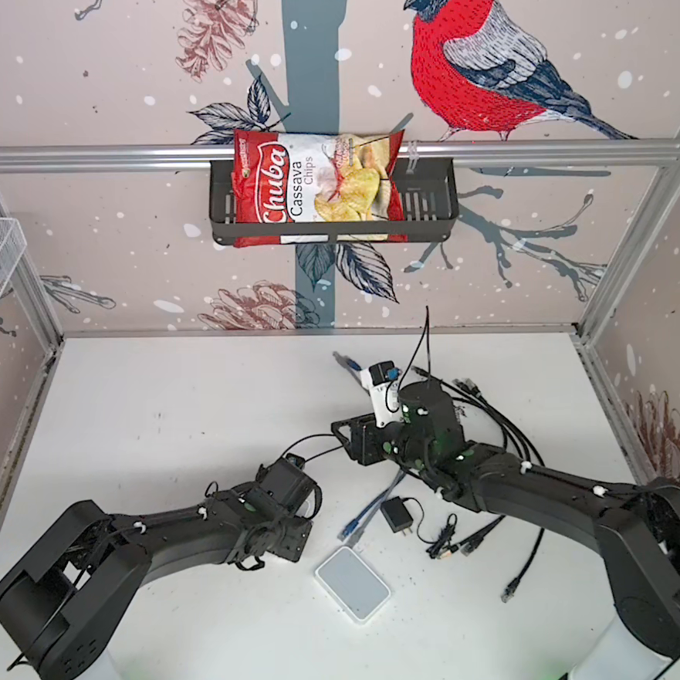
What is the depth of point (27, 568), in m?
0.483
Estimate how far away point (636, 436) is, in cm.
111.8
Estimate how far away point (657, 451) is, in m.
1.061
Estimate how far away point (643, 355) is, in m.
1.119
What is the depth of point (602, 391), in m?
1.176
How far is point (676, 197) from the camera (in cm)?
101.1
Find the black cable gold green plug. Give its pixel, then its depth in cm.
(461, 384), 114.2 cm
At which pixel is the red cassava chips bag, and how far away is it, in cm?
(278, 175), 90.7 cm
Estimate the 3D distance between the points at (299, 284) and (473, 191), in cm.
39.2
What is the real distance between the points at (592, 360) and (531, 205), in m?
0.404
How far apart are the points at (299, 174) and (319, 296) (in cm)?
36.8
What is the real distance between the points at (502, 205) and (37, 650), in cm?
103.0
